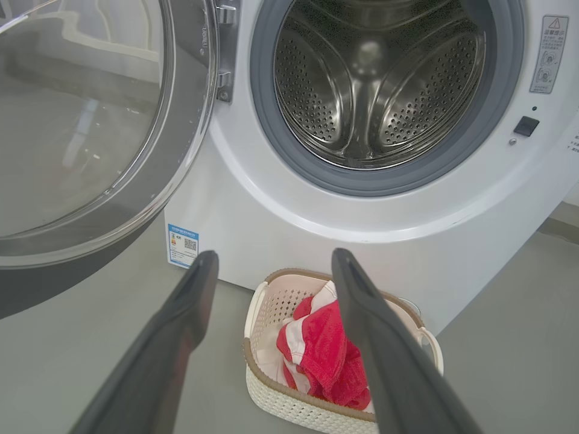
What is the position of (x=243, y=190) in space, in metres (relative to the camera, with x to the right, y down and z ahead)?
(-0.080, -0.047, 0.518)

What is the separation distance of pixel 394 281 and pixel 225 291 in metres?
0.346

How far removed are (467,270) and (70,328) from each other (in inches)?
27.00

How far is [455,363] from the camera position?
65.4 cm

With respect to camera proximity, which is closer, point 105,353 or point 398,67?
point 105,353

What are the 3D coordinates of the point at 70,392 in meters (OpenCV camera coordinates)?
(-0.333, 0.266, 0.404)

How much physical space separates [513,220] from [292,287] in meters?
0.365

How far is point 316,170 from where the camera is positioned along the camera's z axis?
1.646 ft

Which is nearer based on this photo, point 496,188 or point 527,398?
point 496,188

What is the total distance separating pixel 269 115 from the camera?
466mm

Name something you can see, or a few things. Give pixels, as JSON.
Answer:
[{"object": "cream basket", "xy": [280, 401]}, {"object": "washing machine", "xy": [262, 199]}]

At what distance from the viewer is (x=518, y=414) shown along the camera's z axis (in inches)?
23.38

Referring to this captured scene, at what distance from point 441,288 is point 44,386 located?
0.664 metres

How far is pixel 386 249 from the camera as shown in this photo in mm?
520

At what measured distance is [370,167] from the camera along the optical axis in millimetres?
479

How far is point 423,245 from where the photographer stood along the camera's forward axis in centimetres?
49.6

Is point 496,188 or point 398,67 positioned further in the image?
point 398,67

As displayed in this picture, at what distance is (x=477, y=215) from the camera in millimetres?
453
